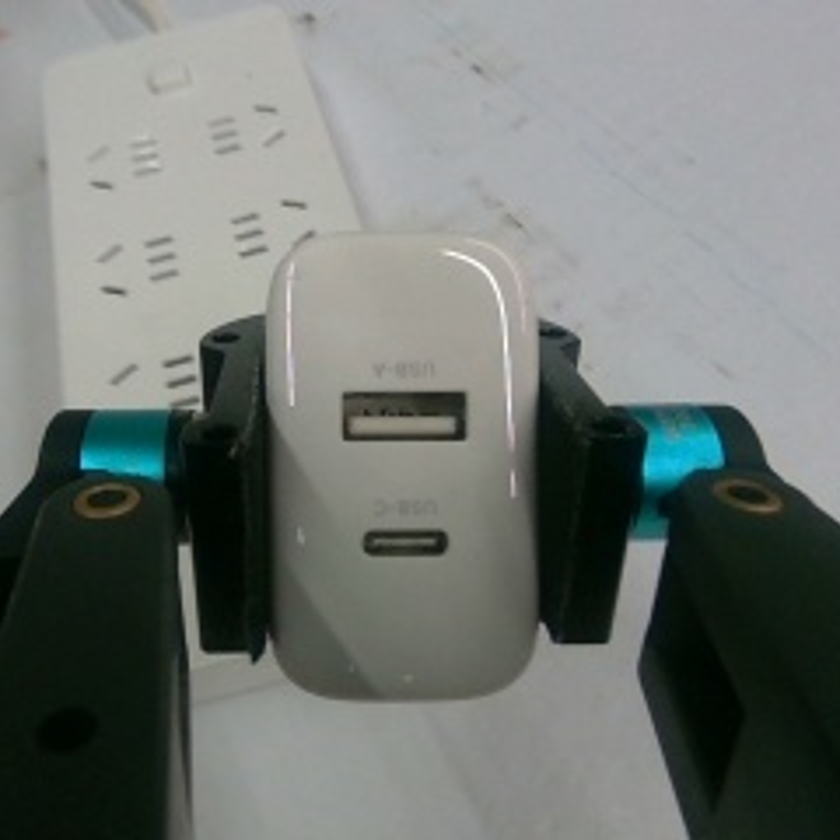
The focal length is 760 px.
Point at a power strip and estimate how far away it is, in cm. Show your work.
Position in the image: (194, 173)
Edges: (55, 219), (352, 200)
Size in the image = sqrt((352 - 55)^2 + (219 - 200)^2) = 298 px
Actual size ≈ 8.8 cm
Depth = focal length * actual size / size in the image = 760 * 8.8 / 298 = 22.4 cm
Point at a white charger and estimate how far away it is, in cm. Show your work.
Position in the image: (400, 323)
Edges: (402, 236), (402, 698)
Size in the image = 698 - 236 = 462 px
Actual size ≈ 5.8 cm
Depth = focal length * actual size / size in the image = 760 * 5.8 / 462 = 9.5 cm
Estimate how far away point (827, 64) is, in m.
0.26
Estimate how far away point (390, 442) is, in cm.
9.4
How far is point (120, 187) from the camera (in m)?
0.23
